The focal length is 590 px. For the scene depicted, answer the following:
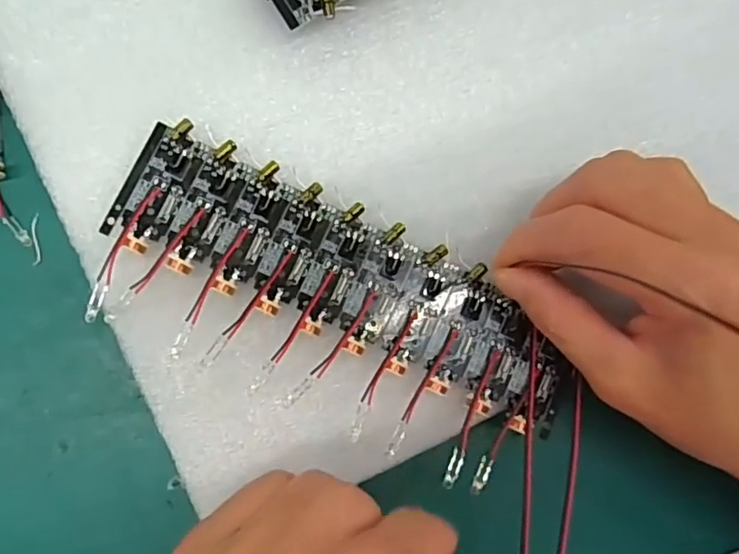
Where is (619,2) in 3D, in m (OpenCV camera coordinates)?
(0.092, -0.102, 0.222)

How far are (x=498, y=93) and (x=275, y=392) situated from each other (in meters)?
0.132

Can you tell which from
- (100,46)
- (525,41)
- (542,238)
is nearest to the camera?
(542,238)

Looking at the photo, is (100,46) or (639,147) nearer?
(100,46)

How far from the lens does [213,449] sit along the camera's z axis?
0.194 metres

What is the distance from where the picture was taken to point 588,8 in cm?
22.1

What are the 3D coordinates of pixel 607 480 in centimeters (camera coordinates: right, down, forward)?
(9.4, 8.0, 23.8)

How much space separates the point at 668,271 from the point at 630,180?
33mm

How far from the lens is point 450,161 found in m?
0.210

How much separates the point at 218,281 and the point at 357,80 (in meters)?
0.086

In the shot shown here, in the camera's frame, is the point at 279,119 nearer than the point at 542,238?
No

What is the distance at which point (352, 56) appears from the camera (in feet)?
0.680

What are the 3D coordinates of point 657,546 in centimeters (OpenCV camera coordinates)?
(11.1, 10.4, 23.3)

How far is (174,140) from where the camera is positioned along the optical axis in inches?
7.58

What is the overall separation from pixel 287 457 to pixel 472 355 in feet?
0.235

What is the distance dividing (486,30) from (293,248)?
0.106m

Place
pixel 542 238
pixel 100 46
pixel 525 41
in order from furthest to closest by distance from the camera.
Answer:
pixel 525 41
pixel 100 46
pixel 542 238

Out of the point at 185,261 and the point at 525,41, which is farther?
the point at 525,41

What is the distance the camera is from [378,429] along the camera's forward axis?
7.89 inches

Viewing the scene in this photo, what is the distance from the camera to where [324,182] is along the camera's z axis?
0.202 metres

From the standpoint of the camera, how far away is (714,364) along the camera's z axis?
162 mm

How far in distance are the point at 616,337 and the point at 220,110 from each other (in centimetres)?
14.7

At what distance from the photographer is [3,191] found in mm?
197
